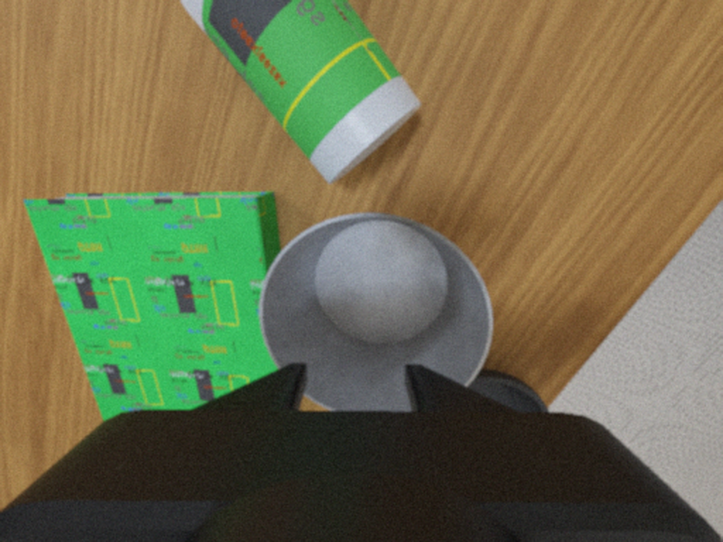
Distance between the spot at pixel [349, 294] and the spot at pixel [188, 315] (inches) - 4 inches
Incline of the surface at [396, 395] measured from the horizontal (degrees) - 78 deg
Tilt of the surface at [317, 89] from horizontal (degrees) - 4 deg
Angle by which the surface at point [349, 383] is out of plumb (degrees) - 13 deg
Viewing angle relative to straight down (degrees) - 21 deg
